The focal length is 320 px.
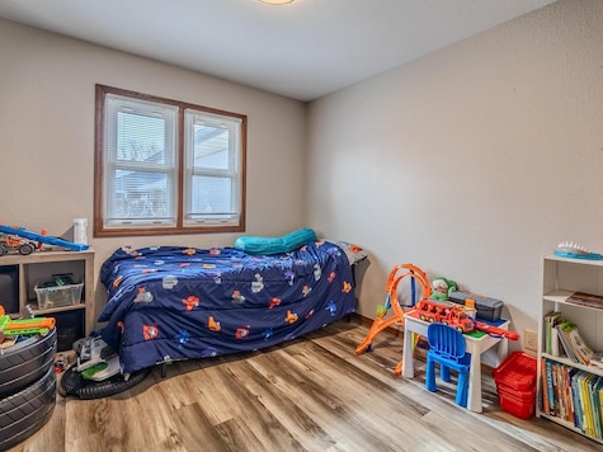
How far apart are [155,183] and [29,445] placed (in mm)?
1958

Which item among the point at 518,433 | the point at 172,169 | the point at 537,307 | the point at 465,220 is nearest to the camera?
the point at 518,433

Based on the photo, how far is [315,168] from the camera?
3727 mm

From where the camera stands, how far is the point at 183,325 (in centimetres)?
217

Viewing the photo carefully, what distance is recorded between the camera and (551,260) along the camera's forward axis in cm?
179

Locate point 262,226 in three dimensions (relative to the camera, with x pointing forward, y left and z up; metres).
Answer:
(3.60, 0.43, 0.00)

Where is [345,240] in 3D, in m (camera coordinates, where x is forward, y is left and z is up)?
(3.33, -0.47, -0.14)

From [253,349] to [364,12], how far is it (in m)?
2.48

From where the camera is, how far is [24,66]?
2.34 meters

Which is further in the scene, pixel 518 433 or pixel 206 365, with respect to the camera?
pixel 206 365

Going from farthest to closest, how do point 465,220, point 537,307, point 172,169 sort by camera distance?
point 172,169, point 465,220, point 537,307

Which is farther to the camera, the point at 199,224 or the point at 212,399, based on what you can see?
the point at 199,224

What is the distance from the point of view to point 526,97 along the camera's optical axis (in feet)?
6.46

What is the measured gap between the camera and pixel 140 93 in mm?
2757

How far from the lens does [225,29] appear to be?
88.3 inches

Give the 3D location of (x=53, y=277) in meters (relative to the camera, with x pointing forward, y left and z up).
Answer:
(2.43, 1.80, -0.36)

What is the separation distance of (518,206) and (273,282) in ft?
5.86

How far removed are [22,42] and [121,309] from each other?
2.08 m

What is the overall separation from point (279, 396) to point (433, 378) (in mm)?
951

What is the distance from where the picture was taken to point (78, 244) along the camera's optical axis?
2.38 meters

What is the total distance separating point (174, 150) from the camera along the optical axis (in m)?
2.99

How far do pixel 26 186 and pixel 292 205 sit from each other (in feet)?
7.82
